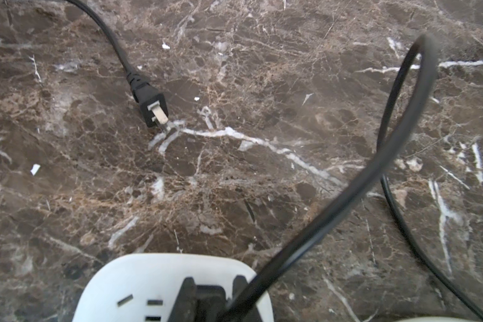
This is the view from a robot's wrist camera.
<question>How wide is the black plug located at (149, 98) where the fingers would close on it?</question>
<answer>About 1.7 centimeters.</answer>
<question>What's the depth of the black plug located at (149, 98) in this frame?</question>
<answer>14.7 centimeters from the camera.</answer>
